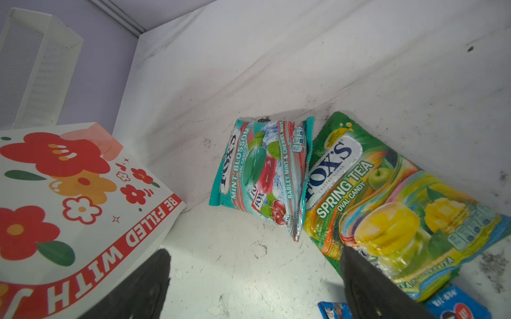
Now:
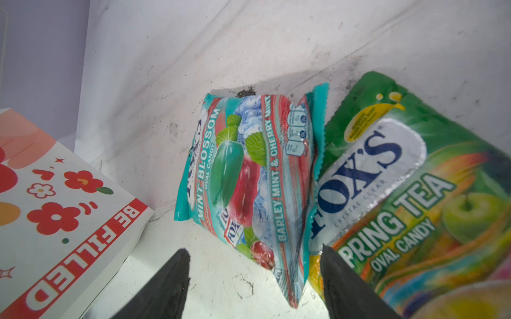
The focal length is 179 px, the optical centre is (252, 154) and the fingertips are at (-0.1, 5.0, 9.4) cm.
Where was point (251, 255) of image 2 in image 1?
[271, 212]
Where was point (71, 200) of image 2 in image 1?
[139, 186]
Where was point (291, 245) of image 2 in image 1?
[295, 201]
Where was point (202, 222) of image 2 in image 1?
[234, 201]
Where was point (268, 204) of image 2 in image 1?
[282, 178]
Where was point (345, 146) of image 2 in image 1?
[324, 151]
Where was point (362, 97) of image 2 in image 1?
[333, 125]
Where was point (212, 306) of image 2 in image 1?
[234, 270]
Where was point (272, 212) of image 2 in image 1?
[284, 182]
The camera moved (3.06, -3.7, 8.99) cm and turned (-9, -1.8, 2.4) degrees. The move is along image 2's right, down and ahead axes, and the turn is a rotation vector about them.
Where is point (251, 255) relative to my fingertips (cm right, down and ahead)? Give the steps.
Match in image 1: (271, 212)
Lens distortion: small
With the camera's turn undone = (271, 212) rotated by (9, 1.8, -2.4) degrees = (278, 181)
Shift in y = 181 - 255 = -74 px
Pixels from centre = 181 - 154 = 27 px
Depth = (focal length * move down - pixels from centre * move ahead) / shift = (179 * (-3.7) - 27 * 8.99) / (-74) = (-662.3 - 242.73) / (-74) = -905.03 / (-74) = 12.2 cm
Right of the camera ~ 0.0 cm
Down from the camera ~ 6.5 cm
Offset = (right, down, depth) - fingertips = (0.0, 6.5, 12.2) - (-0.1, 5.0, 9.4) = (0.1, 1.5, 2.8) cm
Between the fingers? no
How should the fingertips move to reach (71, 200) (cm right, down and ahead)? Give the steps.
Match in image 1: (139, 186)
Lens distortion: small
With the camera's turn undone = (139, 186) rotated by (9, 1.8, -2.4) degrees = (149, 162)
Shift in x = 149 - 71 = 78 px
Pixels from centre = 149 - 252 = -103 px
Depth = (focal length * move right - pixels from centre * move ahead) / shift = (179 * 3.06 - (-103) * 8.99) / 78 = (547.74 - (-925.97)) / 78 = 1473.71 / 78 = 18.9 cm
Right of the camera ~ -19.1 cm
Down from the camera ~ 4.6 cm
Offset = (right, down, depth) - fingertips = (-19.1, 4.6, 18.9) - (-0.1, 5.0, 9.4) = (-19.0, -0.4, 9.5) cm
Between the fingers? no
